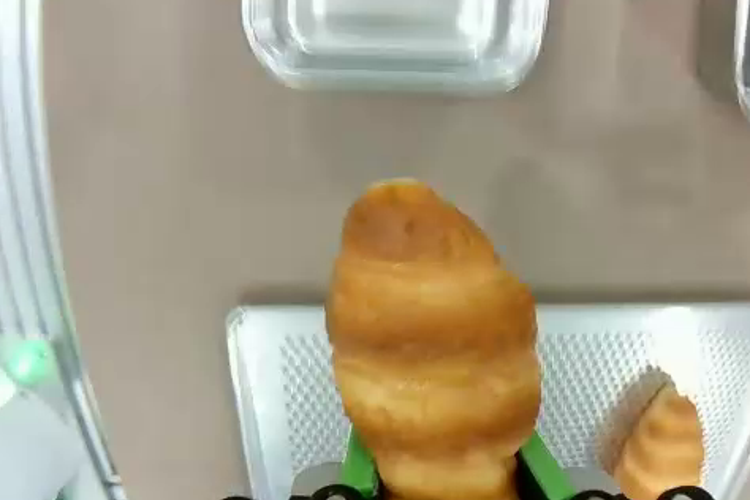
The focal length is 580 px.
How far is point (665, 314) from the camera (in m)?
0.364
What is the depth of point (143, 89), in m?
0.268
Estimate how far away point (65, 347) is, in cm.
46.6
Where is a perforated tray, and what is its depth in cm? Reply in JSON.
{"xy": [730, 353], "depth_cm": 39.0}
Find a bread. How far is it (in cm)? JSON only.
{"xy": [431, 321], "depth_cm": 10.6}
